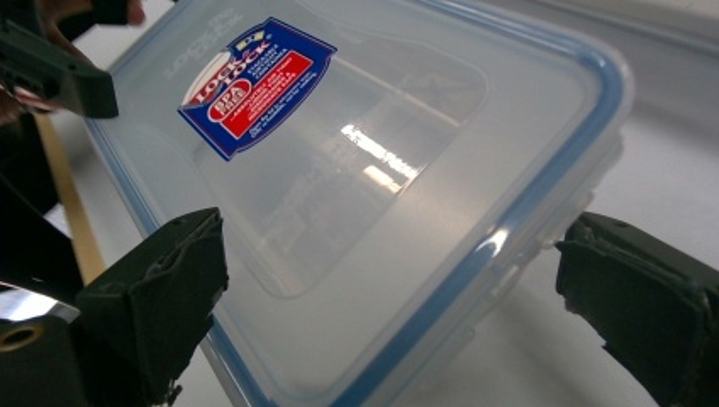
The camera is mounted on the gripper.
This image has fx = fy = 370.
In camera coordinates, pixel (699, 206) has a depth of 5.0 inches.
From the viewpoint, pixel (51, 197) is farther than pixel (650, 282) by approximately 11.4 inches.
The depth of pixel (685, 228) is 4.9 inches.
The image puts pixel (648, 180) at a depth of 5.3 inches.
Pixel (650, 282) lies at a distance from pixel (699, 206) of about 3.6 inches.
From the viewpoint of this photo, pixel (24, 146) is 13.0 inches away.
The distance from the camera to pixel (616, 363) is 4.6 inches.
